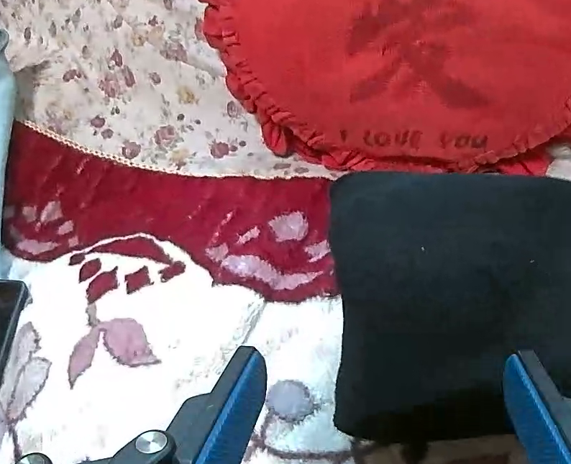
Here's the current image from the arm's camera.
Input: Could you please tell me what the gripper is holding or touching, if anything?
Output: The gripper doesn't appear to be holding anything, as the space between its fingers looks empty apart from the scene beyond.
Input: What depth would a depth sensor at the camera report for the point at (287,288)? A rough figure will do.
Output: In this image, the depth of the point at (287,288) is roughly 27 cm.
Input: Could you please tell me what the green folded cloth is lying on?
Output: The folded cloth-like item is actually black rather than green, and it is lying on a patterned blanket.
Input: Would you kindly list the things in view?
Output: In view are a red ruffled cushion with writing on it, a black folded cloth-like item, a white and red patterned blanket, a floral fabric, blue-and-black gripper fingers, and partly visible light blue and dark objects at the left edge.
